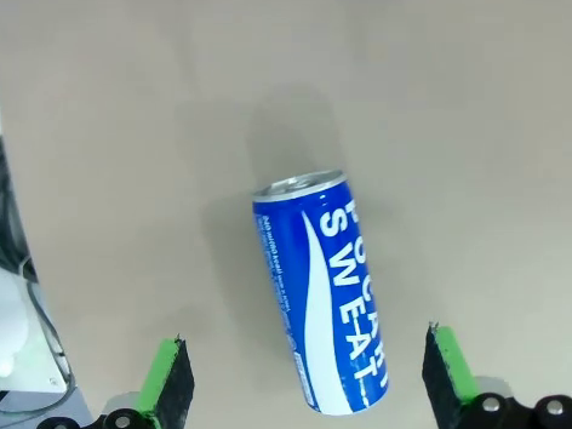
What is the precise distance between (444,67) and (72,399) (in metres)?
0.466

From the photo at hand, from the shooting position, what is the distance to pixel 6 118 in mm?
239

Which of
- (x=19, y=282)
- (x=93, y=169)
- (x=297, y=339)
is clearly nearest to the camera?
(x=297, y=339)

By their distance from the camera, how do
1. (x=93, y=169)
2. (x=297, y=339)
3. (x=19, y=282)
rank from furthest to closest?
(x=19, y=282) → (x=93, y=169) → (x=297, y=339)

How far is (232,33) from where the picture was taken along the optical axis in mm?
225

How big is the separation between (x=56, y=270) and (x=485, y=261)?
0.892 ft

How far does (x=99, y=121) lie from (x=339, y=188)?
0.476ft

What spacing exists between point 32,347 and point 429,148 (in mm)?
420

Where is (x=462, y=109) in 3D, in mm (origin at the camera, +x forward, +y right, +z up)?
(230, 99, 59)

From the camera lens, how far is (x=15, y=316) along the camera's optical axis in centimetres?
38.0

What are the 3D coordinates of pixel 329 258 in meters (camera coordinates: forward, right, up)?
(0.199, 0.019, -0.020)

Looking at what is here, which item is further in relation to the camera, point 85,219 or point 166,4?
point 85,219

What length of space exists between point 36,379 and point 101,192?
0.984 ft

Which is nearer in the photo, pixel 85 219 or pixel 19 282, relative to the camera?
pixel 85 219

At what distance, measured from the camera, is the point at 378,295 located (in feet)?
0.841

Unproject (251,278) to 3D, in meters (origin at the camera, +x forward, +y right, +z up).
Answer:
(0.257, -0.020, -0.037)

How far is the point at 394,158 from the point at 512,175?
0.074 m

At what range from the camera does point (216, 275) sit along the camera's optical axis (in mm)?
257

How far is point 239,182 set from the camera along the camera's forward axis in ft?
0.800

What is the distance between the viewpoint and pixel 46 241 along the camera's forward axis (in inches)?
10.12

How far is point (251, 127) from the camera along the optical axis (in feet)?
0.777

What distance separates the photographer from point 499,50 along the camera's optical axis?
0.221 m

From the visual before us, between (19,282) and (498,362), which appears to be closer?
(498,362)
